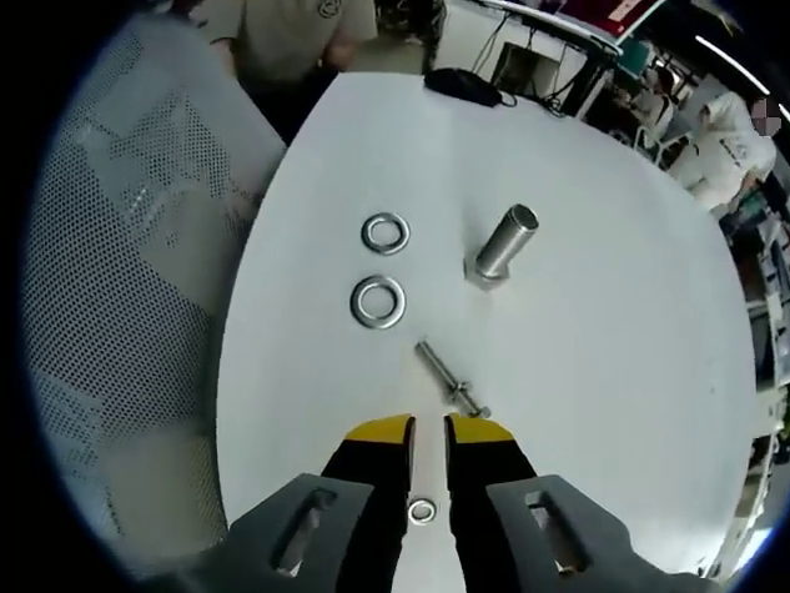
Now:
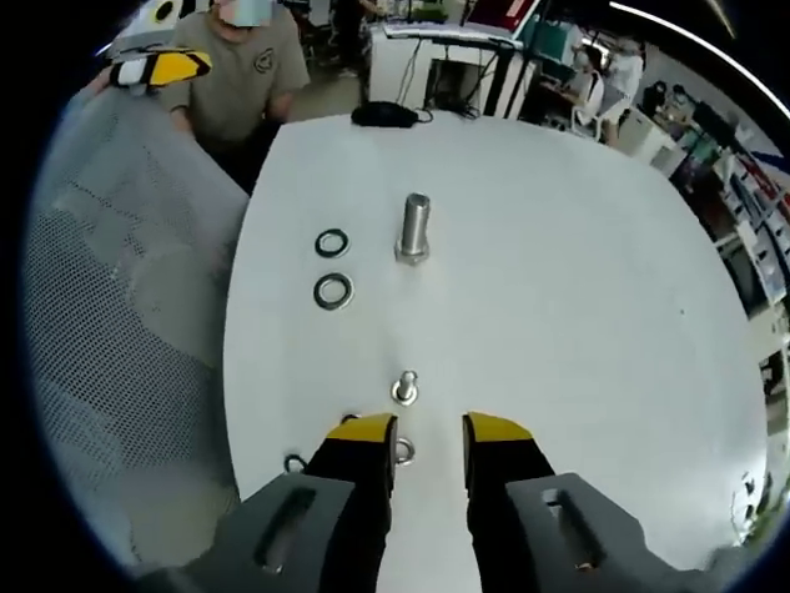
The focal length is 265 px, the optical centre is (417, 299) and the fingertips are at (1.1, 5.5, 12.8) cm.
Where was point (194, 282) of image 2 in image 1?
[209, 224]
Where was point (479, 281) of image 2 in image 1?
[555, 325]
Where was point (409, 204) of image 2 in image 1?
[510, 219]
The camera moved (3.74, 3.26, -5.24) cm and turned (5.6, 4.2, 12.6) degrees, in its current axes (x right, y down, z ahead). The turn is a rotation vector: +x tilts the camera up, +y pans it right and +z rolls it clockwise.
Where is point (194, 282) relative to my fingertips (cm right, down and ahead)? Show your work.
Match in image 1: (209, 224)
Lens distortion: too large to triangulate
Depth by eye ≈ 19.6 cm
Right of the camera ≈ -22.7 cm
Down from the camera ≈ -1.7 cm
Offset = (right, down, depth) - fingertips = (-22.7, -1.7, 19.6) - (1.1, 5.5, 12.8) = (-23.8, -7.2, 6.8) cm
Would the fingertips close on that exact spot? no
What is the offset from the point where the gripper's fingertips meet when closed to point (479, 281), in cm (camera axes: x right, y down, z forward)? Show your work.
Match in image 1: (555, 325)
Lens distortion: too large to triangulate
Depth by eye ≈ 24.4 cm
Right of the camera = (x - centre x) × depth / focal length = (479 - 417) × 24.4 / 265 = 5.7 cm
Down from the camera = (y - centre y) × depth / focal length = (281 - 299) × 24.4 / 265 = -1.7 cm
Offset = (right, down, depth) - fingertips = (5.7, -1.7, 24.4) - (1.1, 5.5, 12.8) = (4.6, -7.2, 11.6) cm
Would the fingertips close on that exact spot? no
